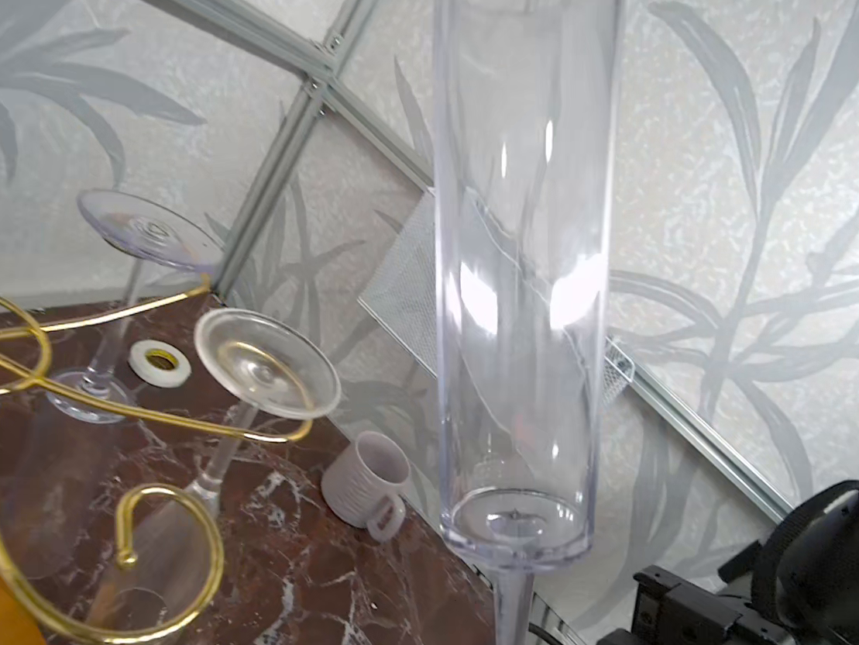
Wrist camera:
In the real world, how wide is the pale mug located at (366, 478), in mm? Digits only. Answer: 113
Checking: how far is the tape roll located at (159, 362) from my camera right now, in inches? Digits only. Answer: 27.2
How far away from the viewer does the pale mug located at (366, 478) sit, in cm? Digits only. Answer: 67.8
